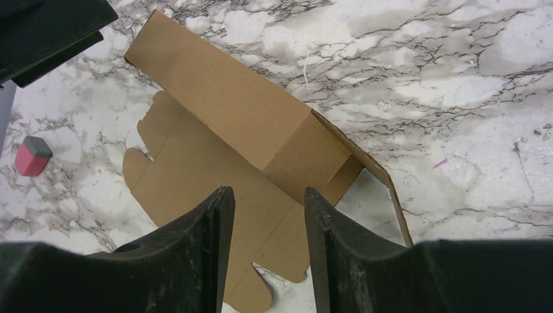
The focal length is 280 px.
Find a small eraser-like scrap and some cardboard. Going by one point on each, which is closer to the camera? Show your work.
Small eraser-like scrap: pixel (33, 156), depth ~ 40.9 cm
Cardboard: pixel (231, 134), depth ~ 18.2 cm
Comparison: 18.2 < 40.9
Closer: cardboard
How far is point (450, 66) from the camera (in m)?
0.227
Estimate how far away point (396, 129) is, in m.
0.237
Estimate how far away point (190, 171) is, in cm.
31.6
